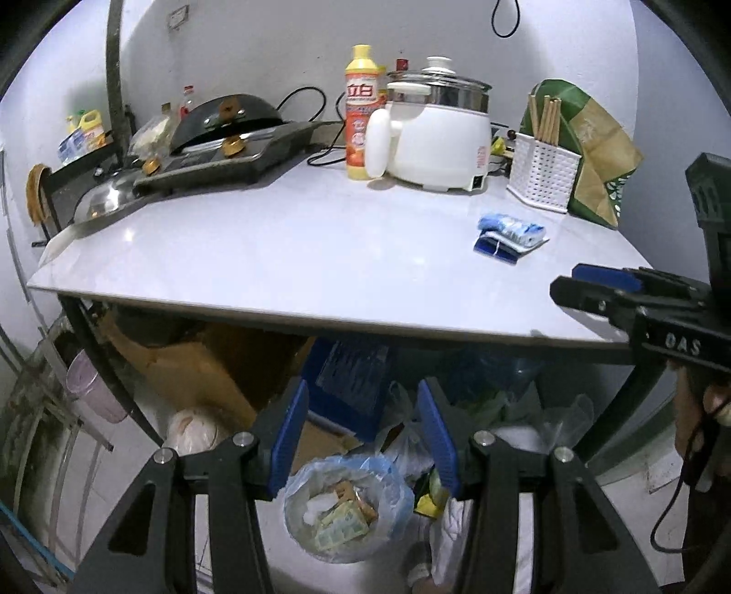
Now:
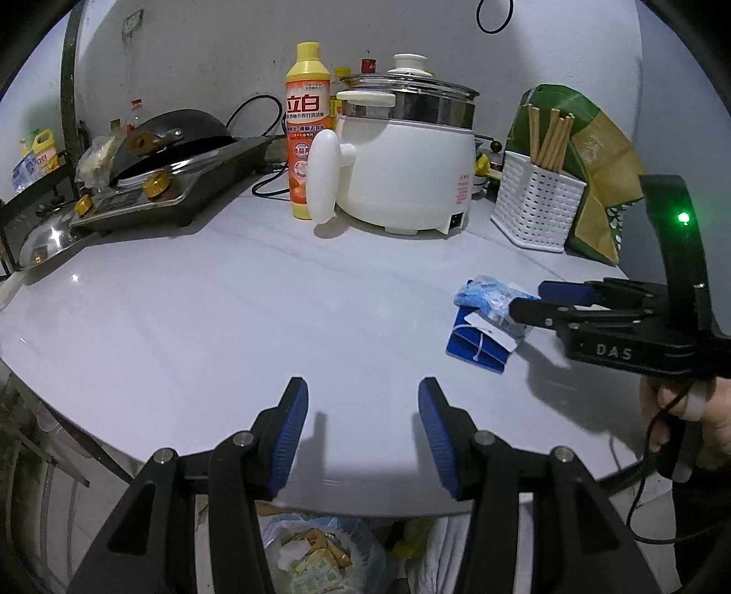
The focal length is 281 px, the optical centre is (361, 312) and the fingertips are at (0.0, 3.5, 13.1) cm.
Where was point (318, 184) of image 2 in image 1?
[375, 149]
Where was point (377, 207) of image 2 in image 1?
[417, 169]
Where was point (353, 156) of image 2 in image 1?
[400, 129]
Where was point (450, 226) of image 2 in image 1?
[473, 185]
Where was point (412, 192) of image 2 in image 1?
[443, 158]
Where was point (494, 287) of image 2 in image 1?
[506, 216]
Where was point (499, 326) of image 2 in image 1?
[510, 238]
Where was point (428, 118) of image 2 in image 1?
[454, 104]
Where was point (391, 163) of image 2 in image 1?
[428, 135]
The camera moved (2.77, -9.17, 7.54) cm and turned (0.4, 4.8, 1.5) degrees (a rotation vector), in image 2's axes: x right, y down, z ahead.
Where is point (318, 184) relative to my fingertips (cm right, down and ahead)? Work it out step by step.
Same point in image 1: (375, 149)
Lens distortion: too large to triangulate
Depth by eye ≈ 26.0 cm
Right of the camera ≈ -4.3 cm
Down from the camera ≈ -12.8 cm
Offset = (right, down, depth) − fingertips = (-4.3, -12.8, 26.0) − (0.0, 3.5, 13.1) = (-4.3, -16.3, 12.9) cm
Between the fingers? no
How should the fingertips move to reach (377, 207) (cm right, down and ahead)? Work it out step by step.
Same point in image 1: (417, 169)
Lens distortion: too large to triangulate
Depth by eye ≈ 29.0 cm
Right of the camera ≈ 1.8 cm
Down from the camera ≈ -11.4 cm
Offset = (right, down, depth) − fingertips = (1.8, -11.4, 29.0) − (0.0, 3.5, 13.1) = (1.8, -14.9, 15.9) cm
Between the fingers? no
